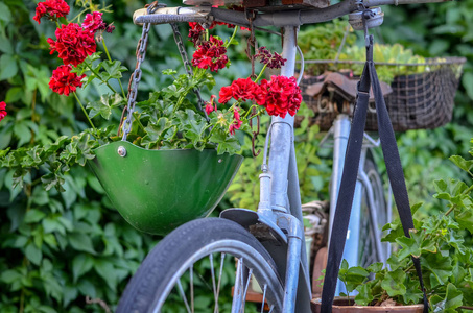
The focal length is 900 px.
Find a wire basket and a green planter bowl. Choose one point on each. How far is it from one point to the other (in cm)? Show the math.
Wire basket: at (404, 99), depth ≈ 215.8 cm
Green planter bowl: at (163, 184), depth ≈ 136.6 cm
Gap across the image ≈ 54.4 cm
Depth gap = 215.8 - 136.6 = 79.2 cm
Straight-line distance = √(gap across the image² + depth gap²) = √(54.4² + 79.2²) = 96.1 cm
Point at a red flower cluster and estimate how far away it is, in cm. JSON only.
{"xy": [266, 94], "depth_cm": 135.8}
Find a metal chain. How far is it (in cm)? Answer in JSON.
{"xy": [188, 66], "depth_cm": 152.0}
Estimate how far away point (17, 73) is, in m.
2.213
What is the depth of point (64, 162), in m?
1.432
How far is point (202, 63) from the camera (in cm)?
144.2
